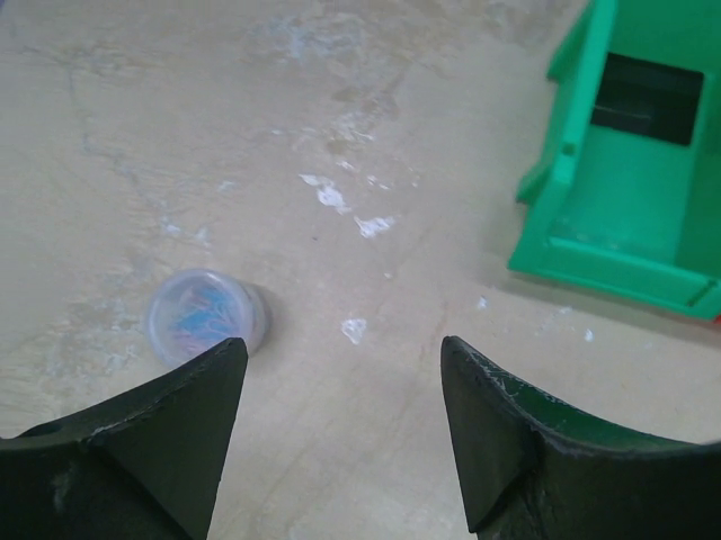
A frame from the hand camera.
the spot at pixel [684, 452] depth (from camera) - 4.2 cm
the spot at pixel [426, 450] camera depth - 27.8 cm
the spot at pixel [311, 429] / the spot at pixel [426, 450] distance - 7.5 cm
